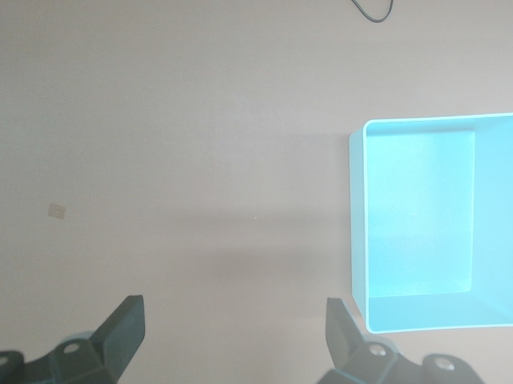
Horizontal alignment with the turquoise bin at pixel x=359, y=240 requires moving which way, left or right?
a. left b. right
b
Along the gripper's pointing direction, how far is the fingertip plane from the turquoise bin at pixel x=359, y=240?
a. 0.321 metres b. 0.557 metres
a
